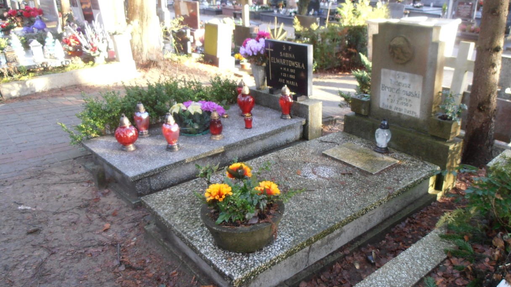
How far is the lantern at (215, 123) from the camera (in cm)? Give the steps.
Edge pixels: (216, 110), (215, 139)
Physical span ~ 24.6 cm
Span in the image = sqrt((216 - 215)**2 + (139 - 110)**2) = 29 px
Focal length ~ 420 px
Depth = focal length * physical span / span in the image = 420 * 24.6 / 29 = 356.3 cm
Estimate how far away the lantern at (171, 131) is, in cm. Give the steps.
Edge pixels: (169, 112), (169, 150)
Physical span ~ 29.4 cm
Span in the image = 150 - 112 = 38 px
Depth = focal length * physical span / span in the image = 420 * 29.4 / 38 = 324.9 cm
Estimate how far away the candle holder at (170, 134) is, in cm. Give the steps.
Edge pixels: (170, 112), (170, 151)
Physical span ~ 29.4 cm
Span in the image = 151 - 112 = 39 px
Depth = focal length * physical span / span in the image = 420 * 29.4 / 39 = 316.6 cm
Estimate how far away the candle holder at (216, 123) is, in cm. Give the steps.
Edge pixels: (216, 110), (216, 139)
Physical span ~ 24.6 cm
Span in the image = 139 - 110 = 29 px
Depth = focal length * physical span / span in the image = 420 * 24.6 / 29 = 356.3 cm
